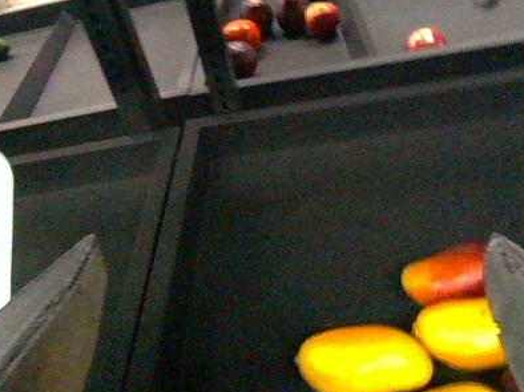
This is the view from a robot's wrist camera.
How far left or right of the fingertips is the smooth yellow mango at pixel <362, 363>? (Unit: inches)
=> 4.0in right
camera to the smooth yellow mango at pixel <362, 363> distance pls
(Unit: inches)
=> 18.9in
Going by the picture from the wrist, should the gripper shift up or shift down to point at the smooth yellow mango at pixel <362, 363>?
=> Down
